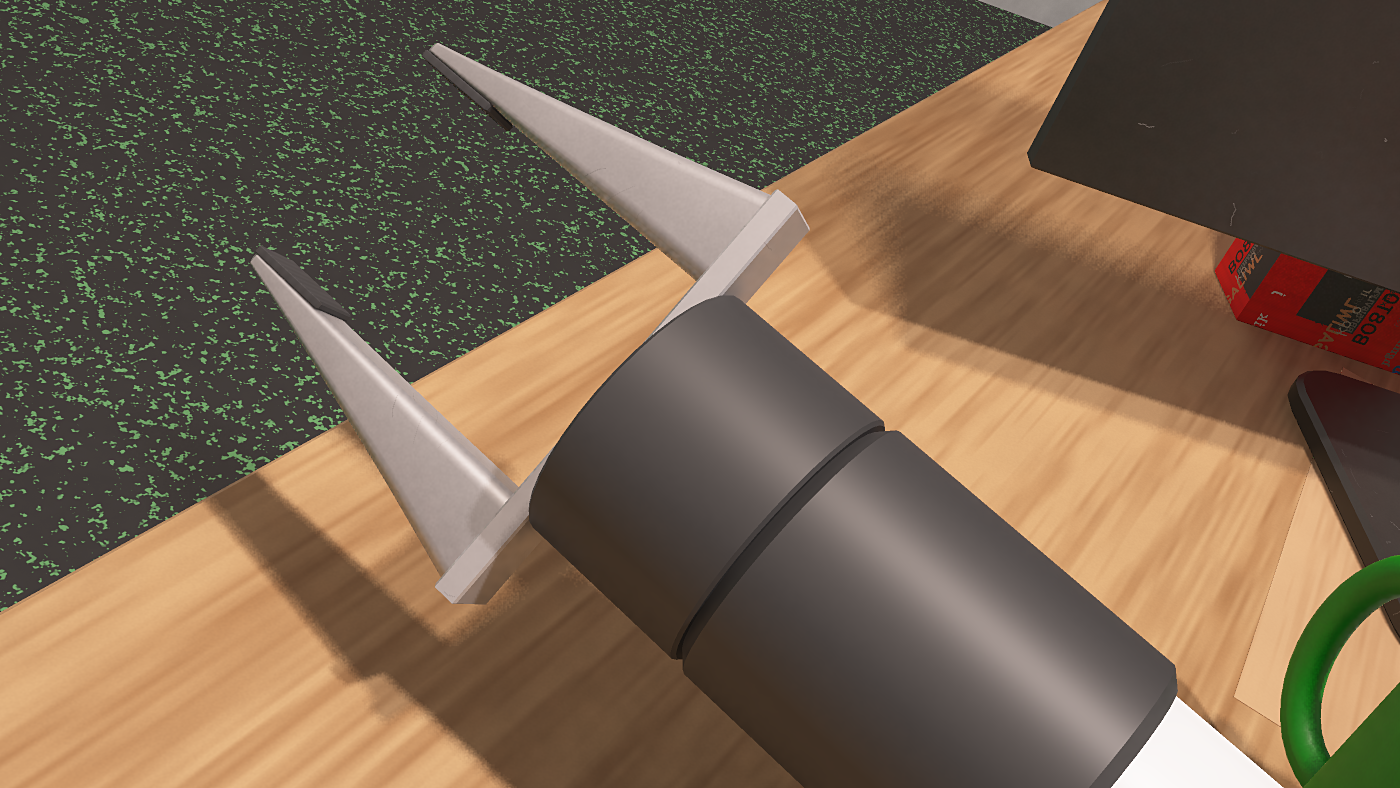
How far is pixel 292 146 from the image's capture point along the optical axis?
2093 mm

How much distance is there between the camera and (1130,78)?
441 millimetres

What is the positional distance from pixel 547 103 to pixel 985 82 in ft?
1.581

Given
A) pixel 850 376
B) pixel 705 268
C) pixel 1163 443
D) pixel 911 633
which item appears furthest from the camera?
pixel 1163 443

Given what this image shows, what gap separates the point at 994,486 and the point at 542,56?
2.211 metres

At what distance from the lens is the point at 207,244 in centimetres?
185.8

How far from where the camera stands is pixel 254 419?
5.402 ft

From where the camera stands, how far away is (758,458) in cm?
27.1

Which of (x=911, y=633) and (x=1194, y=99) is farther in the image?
(x=1194, y=99)

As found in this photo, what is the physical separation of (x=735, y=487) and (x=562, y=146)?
0.283ft

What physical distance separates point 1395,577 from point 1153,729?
0.454 ft

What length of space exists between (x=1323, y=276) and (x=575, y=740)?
0.418 meters

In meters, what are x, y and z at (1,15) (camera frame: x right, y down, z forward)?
(-0.971, -0.526, 2.100)

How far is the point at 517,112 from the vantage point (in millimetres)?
314

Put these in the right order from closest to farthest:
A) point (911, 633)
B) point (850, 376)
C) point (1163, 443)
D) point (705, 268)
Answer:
point (911, 633) → point (705, 268) → point (850, 376) → point (1163, 443)

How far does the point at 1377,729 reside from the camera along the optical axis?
330mm

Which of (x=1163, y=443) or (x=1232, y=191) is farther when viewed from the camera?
(x=1163, y=443)

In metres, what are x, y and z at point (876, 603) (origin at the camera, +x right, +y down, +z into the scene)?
(0.031, 0.036, 0.261)

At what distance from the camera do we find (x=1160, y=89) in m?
0.443

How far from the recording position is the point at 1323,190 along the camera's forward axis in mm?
461

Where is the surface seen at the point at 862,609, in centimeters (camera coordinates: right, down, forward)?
(2.8, 3.7, 26.2)

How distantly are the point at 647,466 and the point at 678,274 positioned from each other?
245 mm

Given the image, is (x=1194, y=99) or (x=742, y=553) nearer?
(x=742, y=553)
